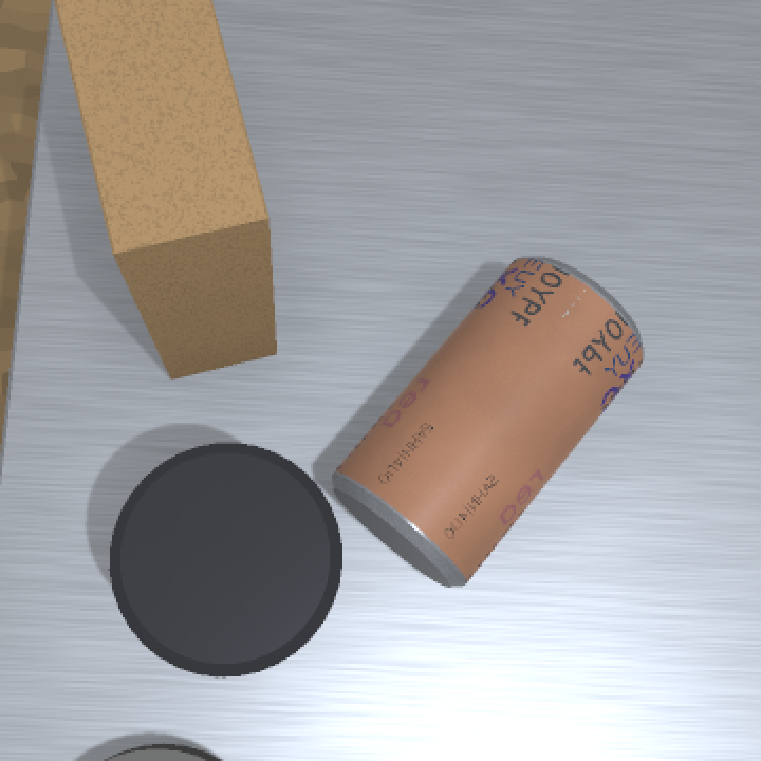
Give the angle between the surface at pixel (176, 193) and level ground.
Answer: roughly 0°
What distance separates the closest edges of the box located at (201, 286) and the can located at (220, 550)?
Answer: roughly 5.0 cm
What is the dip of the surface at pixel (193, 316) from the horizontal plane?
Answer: roughly 90°
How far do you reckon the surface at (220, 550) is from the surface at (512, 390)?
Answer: roughly 12.8 cm
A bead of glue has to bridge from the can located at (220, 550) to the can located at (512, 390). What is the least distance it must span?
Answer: roughly 1.1 cm
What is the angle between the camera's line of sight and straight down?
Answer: roughly 14°
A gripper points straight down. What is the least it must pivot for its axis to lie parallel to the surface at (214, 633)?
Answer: roughly 90°
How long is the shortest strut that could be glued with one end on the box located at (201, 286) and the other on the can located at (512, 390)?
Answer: roughly 5.3 cm
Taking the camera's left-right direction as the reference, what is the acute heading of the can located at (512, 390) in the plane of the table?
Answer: roughly 50°
